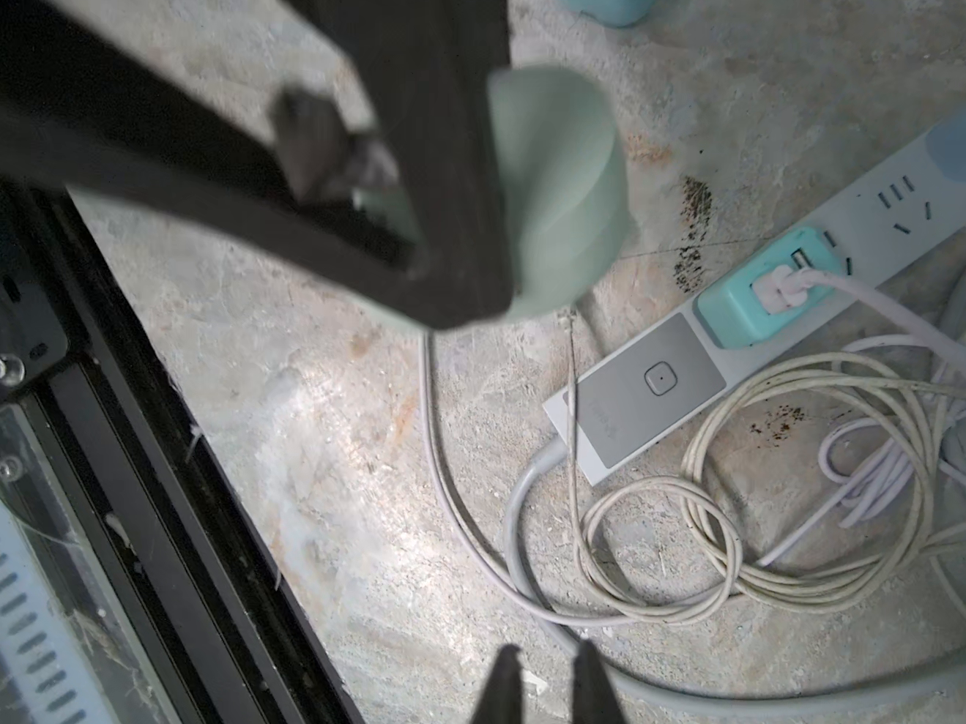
* **left/right shift for the power strip at pixel (x=901, y=210):** 16.4 cm to the right
* **axial distance tip to the power strip at pixel (x=901, y=210):** 17.4 cm
